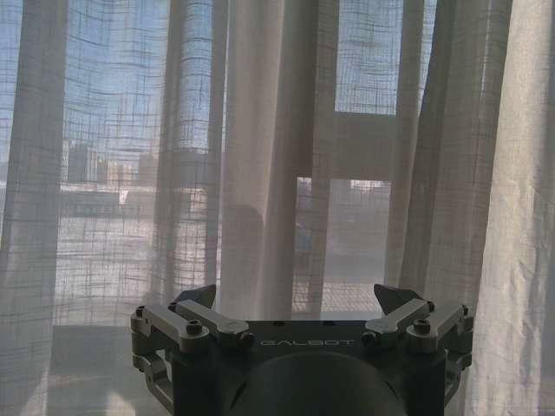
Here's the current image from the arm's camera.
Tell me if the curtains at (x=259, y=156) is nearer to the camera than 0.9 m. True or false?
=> True.
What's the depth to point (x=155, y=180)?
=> Somewhere near 47.7 cm.
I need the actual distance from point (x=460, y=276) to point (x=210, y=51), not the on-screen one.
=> Estimated: 43.9 cm.
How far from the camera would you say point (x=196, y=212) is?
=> Depth: 43.0 cm.
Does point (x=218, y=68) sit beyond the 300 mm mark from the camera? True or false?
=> True.
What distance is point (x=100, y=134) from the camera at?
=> 47.2 cm, roughly.
